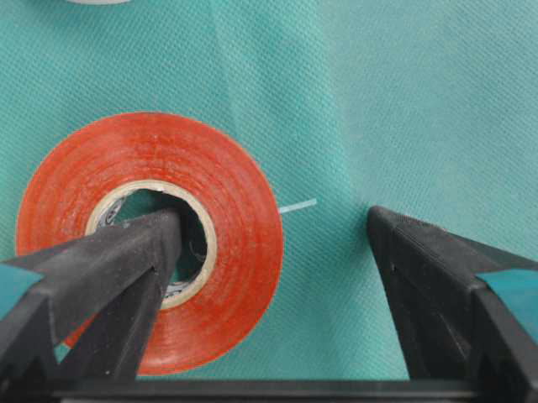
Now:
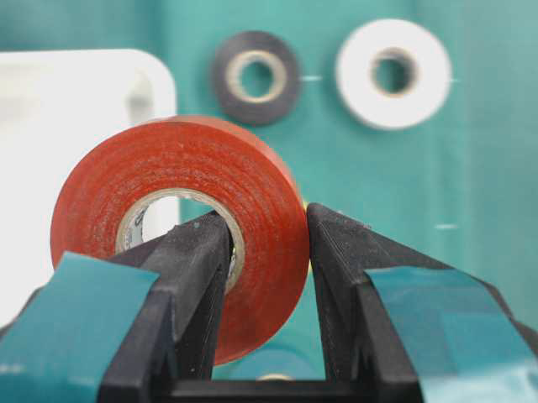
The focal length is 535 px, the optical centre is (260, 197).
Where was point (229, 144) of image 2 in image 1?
moved
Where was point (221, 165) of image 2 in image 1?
moved
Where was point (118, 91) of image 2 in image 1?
out of view
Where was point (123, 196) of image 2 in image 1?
moved
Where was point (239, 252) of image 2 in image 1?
moved
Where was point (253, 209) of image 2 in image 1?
moved
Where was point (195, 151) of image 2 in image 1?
moved
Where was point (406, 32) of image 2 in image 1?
out of view
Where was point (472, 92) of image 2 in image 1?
out of view
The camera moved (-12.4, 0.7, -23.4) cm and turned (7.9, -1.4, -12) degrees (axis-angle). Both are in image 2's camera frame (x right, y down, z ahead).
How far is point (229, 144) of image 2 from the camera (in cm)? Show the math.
Same point in image 1: it moved, so can't triangulate
Depth by eye: about 12.0 cm
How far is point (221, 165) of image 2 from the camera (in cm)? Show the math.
Same point in image 1: it moved, so can't triangulate
Depth by eye: about 12.1 cm
